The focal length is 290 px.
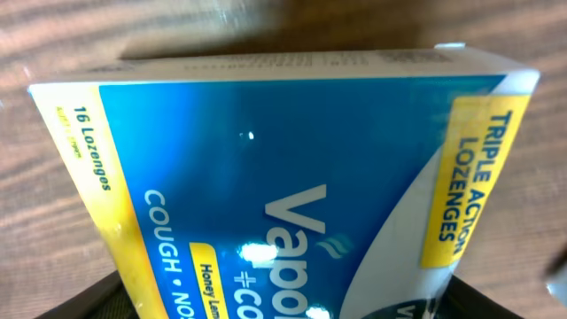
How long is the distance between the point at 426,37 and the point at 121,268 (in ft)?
0.29

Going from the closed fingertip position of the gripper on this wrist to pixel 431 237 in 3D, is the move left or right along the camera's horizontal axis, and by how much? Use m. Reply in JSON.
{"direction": "right", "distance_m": 0.029}

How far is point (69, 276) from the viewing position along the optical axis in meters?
0.12

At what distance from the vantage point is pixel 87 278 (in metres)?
0.12

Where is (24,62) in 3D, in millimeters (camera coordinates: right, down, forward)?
(-67, -25, 75)

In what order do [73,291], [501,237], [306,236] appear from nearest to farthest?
[306,236] < [501,237] < [73,291]

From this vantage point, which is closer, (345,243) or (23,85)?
(345,243)

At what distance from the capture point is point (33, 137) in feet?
0.28

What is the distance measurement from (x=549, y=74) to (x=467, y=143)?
5.0 centimetres

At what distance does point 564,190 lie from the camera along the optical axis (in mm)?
90

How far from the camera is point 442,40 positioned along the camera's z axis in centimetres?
6.9

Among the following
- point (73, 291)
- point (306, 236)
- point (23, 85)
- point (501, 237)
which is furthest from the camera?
point (73, 291)

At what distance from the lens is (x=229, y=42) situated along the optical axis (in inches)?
2.79

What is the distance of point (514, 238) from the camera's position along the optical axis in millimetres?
102

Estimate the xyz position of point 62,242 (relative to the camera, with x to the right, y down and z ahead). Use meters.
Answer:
(-0.085, 0.033, 0.110)

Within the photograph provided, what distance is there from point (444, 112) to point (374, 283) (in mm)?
38

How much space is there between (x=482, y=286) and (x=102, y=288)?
13.5 centimetres

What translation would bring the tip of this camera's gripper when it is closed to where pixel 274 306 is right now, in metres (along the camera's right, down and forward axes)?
(-0.001, -0.001, -0.029)

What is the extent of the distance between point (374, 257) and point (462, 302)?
0.02 meters

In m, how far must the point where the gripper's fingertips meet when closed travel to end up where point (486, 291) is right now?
0.09

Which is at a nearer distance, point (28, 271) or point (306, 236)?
point (306, 236)

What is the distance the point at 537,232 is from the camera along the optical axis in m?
0.10

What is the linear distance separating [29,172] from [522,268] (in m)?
0.18

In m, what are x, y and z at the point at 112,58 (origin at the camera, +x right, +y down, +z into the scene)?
(-0.044, -0.026, 0.074)

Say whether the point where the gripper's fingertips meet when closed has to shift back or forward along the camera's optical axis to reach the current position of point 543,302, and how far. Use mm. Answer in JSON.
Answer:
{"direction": "forward", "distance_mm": 25}

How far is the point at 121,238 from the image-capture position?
0.06 metres

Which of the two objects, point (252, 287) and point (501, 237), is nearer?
point (252, 287)
